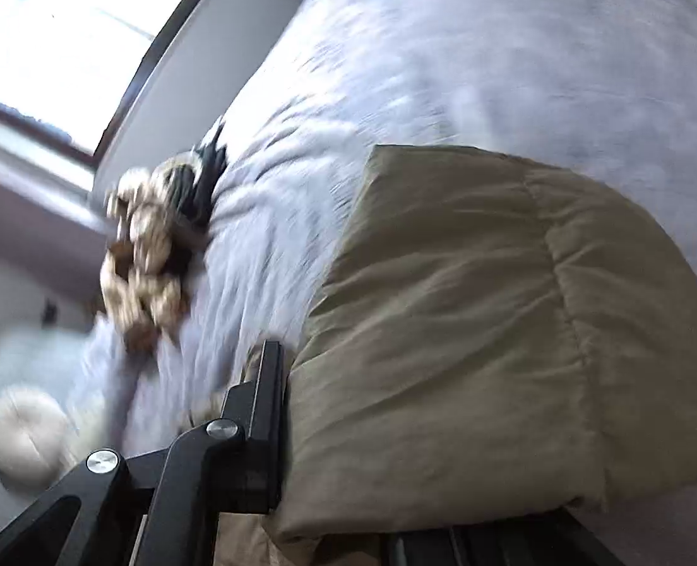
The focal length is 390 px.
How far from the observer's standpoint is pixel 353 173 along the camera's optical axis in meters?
0.506

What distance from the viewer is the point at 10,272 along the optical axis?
5.280 feet

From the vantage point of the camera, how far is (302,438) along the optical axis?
75 mm

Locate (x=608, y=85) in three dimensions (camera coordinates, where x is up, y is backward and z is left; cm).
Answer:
(16.9, -26.3, -24.7)

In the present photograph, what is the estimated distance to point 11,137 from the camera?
1316 millimetres

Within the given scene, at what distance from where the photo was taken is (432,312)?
0.291 feet

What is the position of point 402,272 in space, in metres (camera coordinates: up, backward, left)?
(0.002, -0.098, -0.014)

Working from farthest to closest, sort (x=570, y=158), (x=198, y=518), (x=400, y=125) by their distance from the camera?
1. (x=400, y=125)
2. (x=570, y=158)
3. (x=198, y=518)

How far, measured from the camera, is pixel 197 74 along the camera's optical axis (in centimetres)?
147.8

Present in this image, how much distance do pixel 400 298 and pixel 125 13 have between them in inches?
75.07

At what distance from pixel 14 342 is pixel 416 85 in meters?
1.914

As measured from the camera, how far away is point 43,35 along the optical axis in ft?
3.685

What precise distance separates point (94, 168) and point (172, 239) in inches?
51.06

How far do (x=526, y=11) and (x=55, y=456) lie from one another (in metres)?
1.717

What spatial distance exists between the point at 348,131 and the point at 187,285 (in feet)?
1.666

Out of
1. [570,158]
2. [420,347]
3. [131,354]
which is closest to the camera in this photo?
[420,347]

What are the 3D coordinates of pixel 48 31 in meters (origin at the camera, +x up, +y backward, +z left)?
(1.175, -1.119, 1.372)

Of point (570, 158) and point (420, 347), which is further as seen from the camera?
point (570, 158)

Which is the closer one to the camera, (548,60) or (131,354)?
(548,60)

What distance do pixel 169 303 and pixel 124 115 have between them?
131.7cm

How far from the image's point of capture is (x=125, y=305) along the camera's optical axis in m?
0.881

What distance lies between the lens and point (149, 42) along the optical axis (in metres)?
1.348

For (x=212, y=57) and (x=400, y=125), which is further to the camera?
(x=212, y=57)
